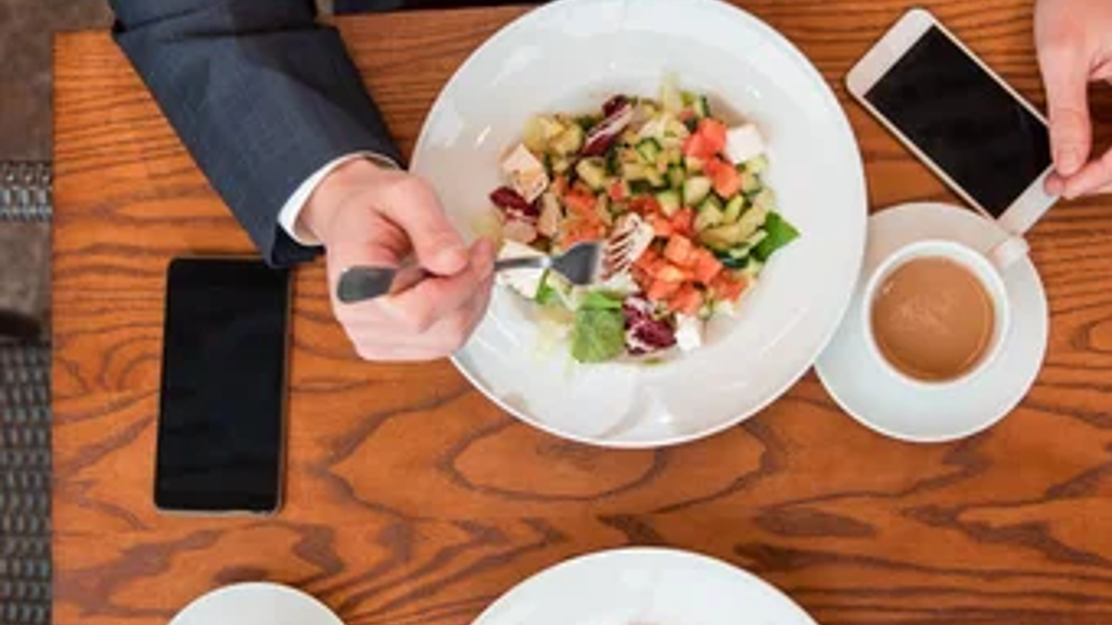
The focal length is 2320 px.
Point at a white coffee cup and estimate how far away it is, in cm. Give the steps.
Pixel: (979, 273)
Opposite edges: (878, 358), (1025, 240)
Apparent size = √((1025 − 878)² + (358 − 240)²) = 189 px
Physical size ≈ 10.7 cm
Depth = focal length × physical size / apparent size = 2320 × 10.7 / 189 = 131.3 cm
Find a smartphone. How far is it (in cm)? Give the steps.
Pixel: (224, 387)
Opposite edges: (214, 512), (230, 260)
Apparent size = √((230 − 214)² + (512 − 260)²) = 253 px
Physical size ≈ 14.6 cm
Depth = focal length × physical size / apparent size = 2320 × 14.6 / 253 = 133.9 cm
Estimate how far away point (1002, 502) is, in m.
1.319
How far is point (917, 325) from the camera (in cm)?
131.9
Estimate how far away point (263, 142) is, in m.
1.314
